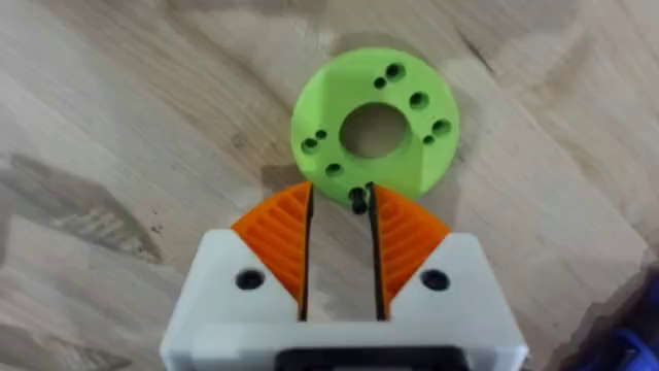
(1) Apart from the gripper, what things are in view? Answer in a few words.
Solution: Green disc with holes, small dark screw, blue object
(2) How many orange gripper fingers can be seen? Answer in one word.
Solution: Two
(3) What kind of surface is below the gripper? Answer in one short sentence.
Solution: It is a light surface with a wood grain pattern.
(4) how far is it the lime green disc near column 375, row 123 to the surface at column 340, row 25
Solution: Approx. 55 millimeters
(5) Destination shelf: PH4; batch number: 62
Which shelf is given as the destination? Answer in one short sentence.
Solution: The destination shelf is PH4.
(6) How far does the surface at column 620, row 62 lie from the point of view of this shot?
Solution: Approx. 202 millimeters
(7) Tell me the distance from the viewpoint to the lime green disc near column 375, row 123.
Solution: Approx. 213 millimeters
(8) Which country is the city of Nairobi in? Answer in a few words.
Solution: Kenya
